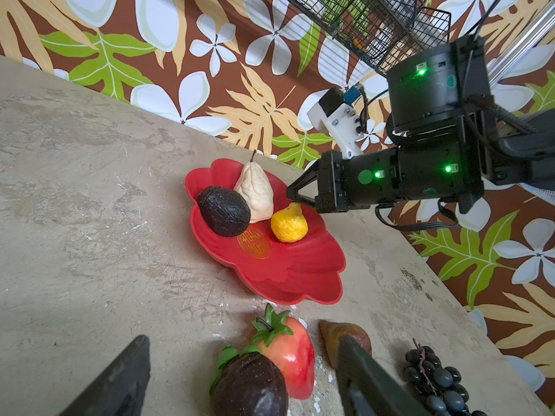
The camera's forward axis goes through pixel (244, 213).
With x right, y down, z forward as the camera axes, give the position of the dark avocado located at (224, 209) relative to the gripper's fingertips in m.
(-0.023, -0.056, 0.217)
